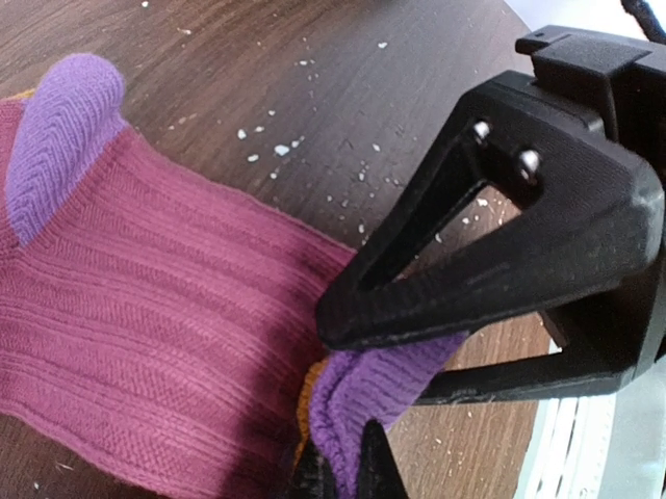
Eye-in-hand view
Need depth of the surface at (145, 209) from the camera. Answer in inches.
3.2 in
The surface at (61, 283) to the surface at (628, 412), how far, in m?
0.416 m
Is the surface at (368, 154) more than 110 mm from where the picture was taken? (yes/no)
yes
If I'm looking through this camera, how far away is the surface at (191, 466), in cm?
6.3 cm
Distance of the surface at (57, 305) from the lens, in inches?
2.5 in
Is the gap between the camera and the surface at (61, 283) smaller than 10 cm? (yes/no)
yes
